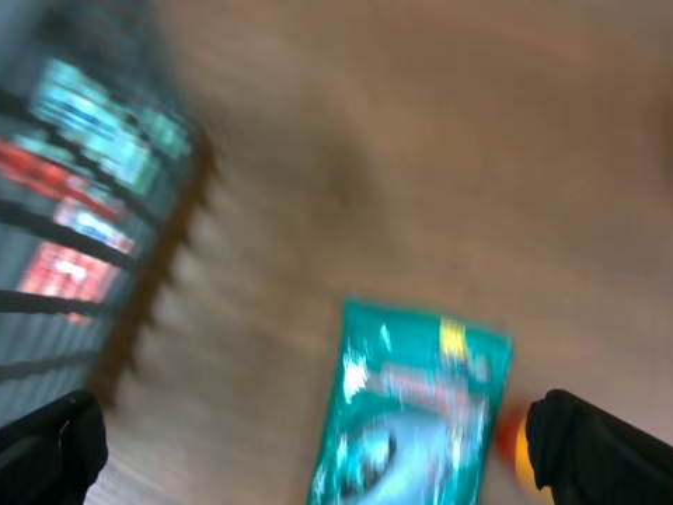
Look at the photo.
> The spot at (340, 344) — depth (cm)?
Around 37.4 cm
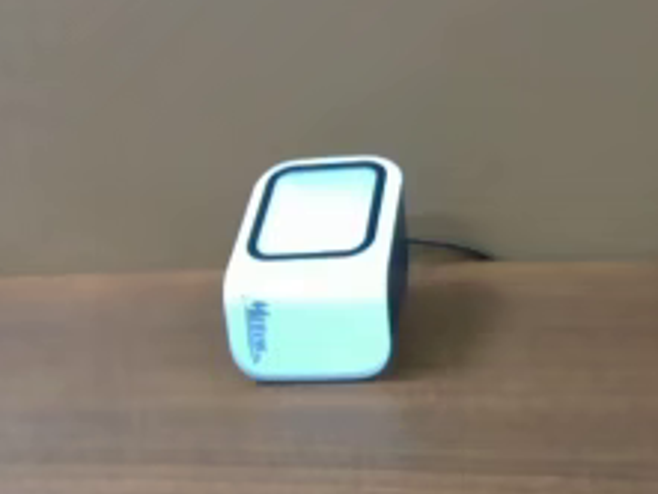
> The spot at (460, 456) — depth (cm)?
Around 43.9 cm
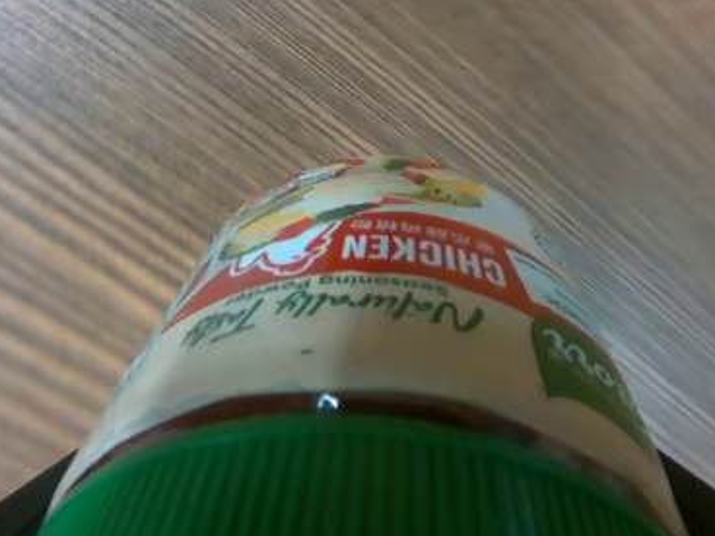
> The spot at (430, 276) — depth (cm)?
Around 6.9 cm
